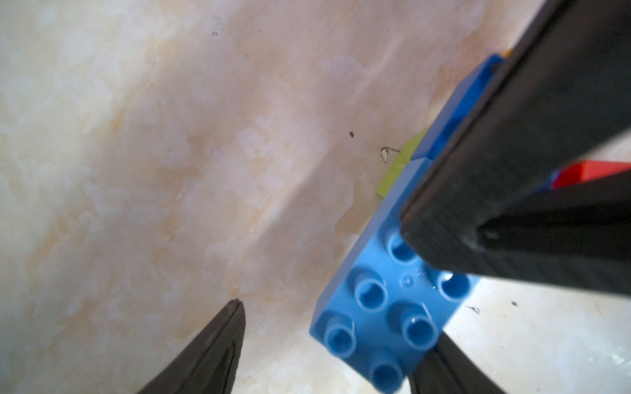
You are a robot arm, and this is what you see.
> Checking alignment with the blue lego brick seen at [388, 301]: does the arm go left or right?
Right
